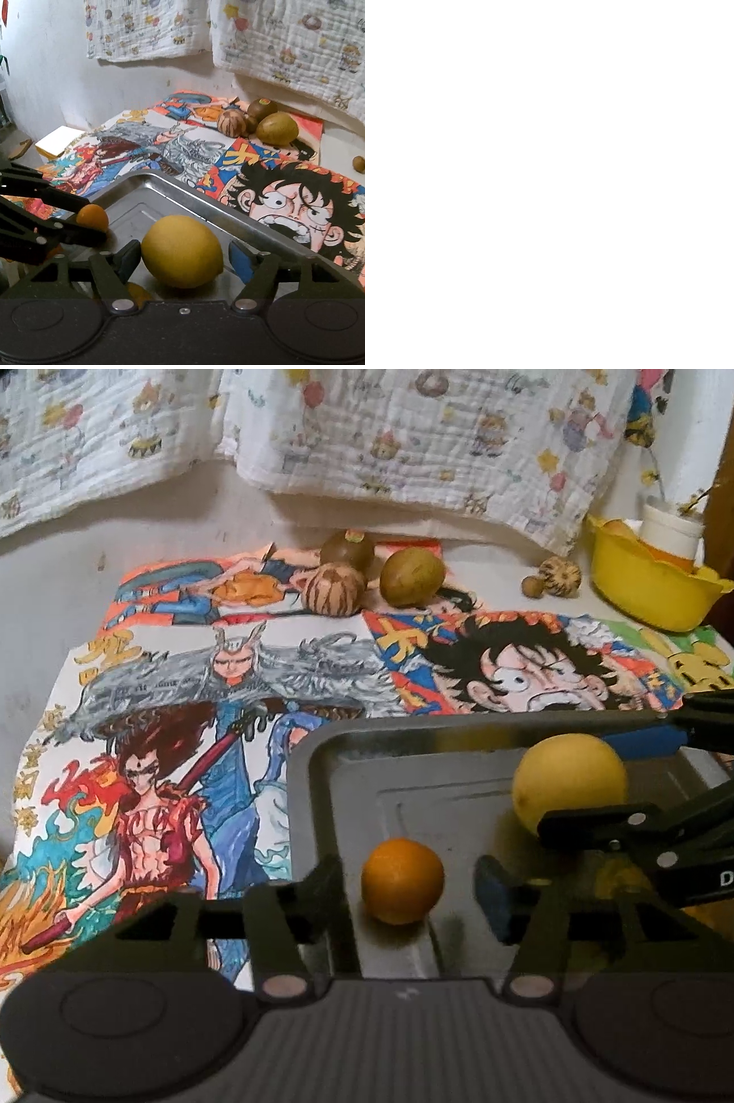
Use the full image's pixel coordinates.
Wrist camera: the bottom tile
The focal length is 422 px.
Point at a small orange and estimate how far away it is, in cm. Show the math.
Pixel: (403, 880)
Edges: (362, 870), (441, 896)
Size in pixels = √((441 - 362)² + (896 - 870)²) = 83 px
True size ≈ 3.3 cm
Distance from the camera = focal length × true size / size in pixels = 422 × 3.3 / 83 = 16.8 cm
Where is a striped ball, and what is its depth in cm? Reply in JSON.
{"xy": [334, 589], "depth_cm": 31.9}
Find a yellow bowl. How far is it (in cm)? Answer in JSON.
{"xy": [654, 591], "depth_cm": 40.5}
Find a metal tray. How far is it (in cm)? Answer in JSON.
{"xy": [314, 800], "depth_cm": 19.6}
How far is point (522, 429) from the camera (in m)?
0.35
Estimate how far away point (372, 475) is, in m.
0.35
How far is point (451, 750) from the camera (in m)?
0.25
